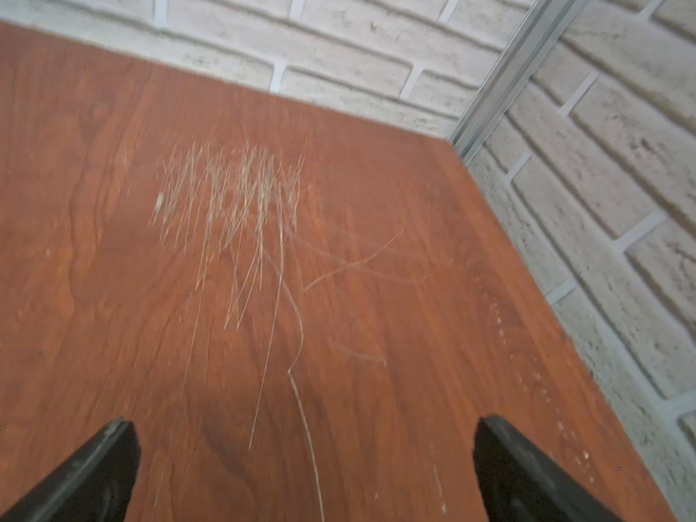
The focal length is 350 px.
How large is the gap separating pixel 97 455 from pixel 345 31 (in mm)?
452

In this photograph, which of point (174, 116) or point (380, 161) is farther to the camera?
point (380, 161)

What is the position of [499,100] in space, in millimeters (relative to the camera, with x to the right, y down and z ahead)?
(203, -205, 497)

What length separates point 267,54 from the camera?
40.9 cm

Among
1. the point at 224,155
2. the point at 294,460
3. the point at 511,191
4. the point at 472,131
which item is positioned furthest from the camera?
the point at 472,131

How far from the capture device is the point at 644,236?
0.346 metres

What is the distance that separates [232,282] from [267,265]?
0.028 metres

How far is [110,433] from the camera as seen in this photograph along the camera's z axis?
0.084 metres

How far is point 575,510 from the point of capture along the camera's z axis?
0.231ft

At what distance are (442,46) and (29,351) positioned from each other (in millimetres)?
499

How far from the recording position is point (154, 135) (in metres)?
0.275

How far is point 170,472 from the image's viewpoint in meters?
0.152

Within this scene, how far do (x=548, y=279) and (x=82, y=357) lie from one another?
0.435 meters

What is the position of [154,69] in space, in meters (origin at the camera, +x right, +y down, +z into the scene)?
(-0.196, -0.180, 0.329)

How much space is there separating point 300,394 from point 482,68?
0.472m

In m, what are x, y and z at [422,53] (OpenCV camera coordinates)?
(0.092, -0.249, 0.453)

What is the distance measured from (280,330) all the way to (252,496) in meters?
0.081

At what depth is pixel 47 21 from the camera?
12.95 inches

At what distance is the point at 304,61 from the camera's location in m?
0.425

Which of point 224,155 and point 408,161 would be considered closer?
point 224,155

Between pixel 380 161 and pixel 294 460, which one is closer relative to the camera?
pixel 294 460

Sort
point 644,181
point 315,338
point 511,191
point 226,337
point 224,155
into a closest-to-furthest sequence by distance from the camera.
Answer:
point 226,337, point 315,338, point 224,155, point 644,181, point 511,191

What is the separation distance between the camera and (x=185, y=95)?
1.062 ft
